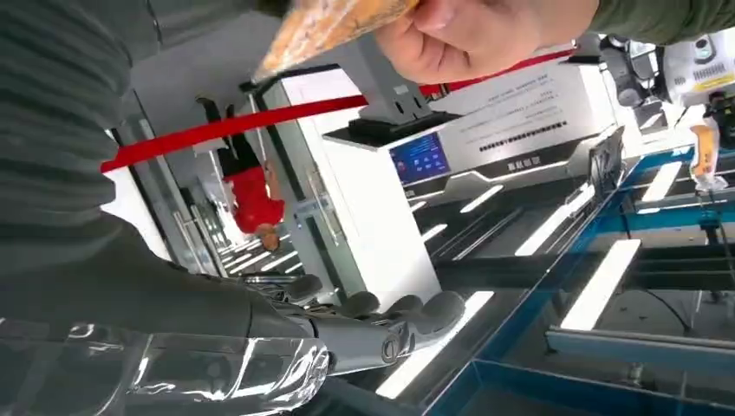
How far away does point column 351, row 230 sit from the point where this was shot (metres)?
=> 3.31
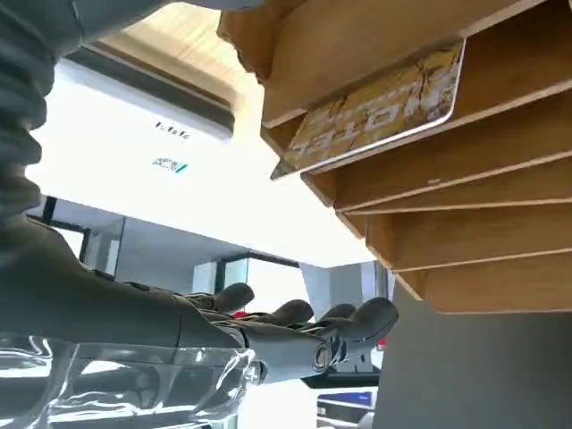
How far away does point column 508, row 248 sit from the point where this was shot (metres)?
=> 0.16
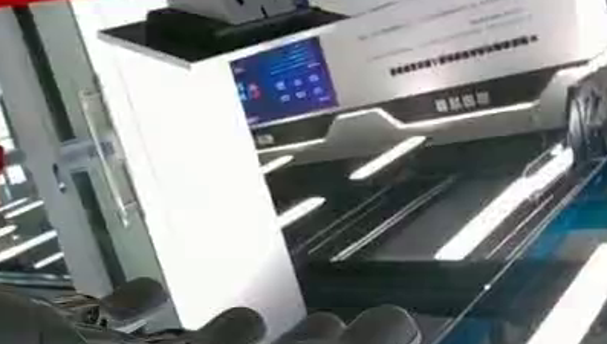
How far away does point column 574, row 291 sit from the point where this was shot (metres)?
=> 3.09
